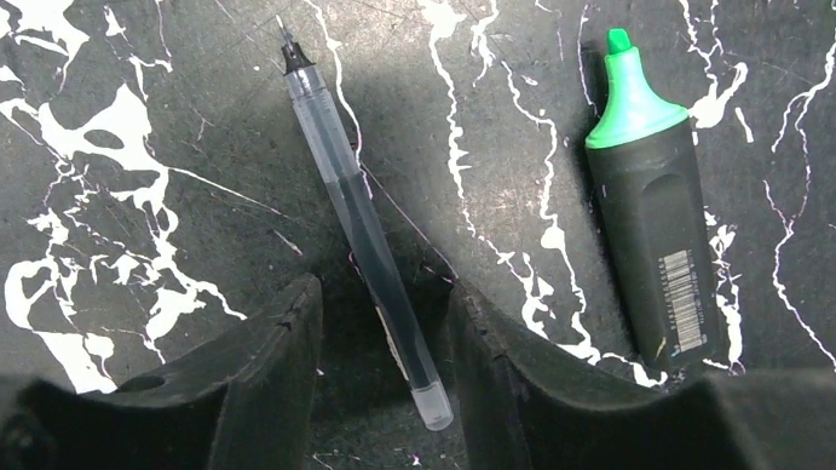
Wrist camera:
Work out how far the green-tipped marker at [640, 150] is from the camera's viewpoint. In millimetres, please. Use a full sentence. Looking through the camera, the green-tipped marker at [640, 150] is about 133 mm away.
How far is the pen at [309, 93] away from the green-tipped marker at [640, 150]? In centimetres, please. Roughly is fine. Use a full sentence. Measured in 3D, the distance from the pen at [309, 93] to the green-tipped marker at [640, 150] is 9 cm.
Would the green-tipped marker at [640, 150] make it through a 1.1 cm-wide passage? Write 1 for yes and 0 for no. 0
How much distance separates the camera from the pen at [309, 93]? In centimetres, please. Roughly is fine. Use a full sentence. The pen at [309, 93] appears at a camera distance of 13 cm.
